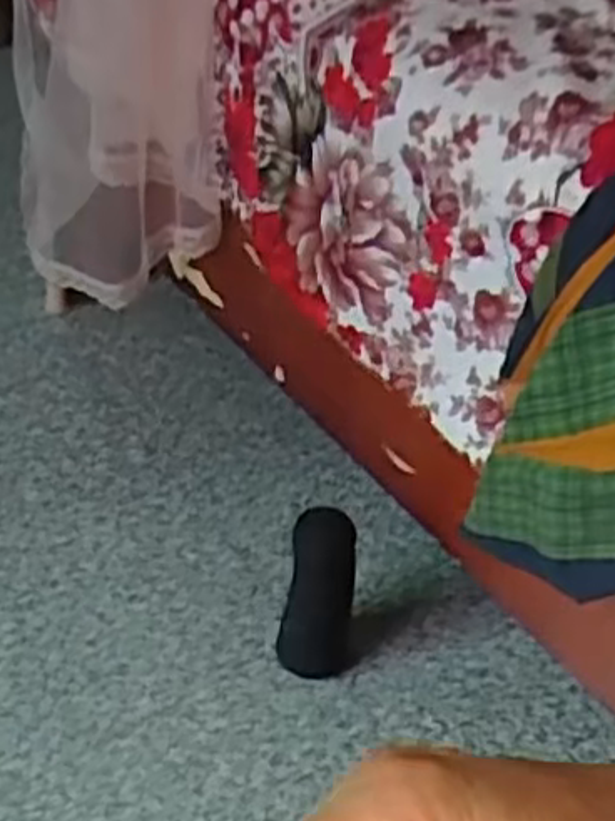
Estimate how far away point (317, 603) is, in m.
0.839
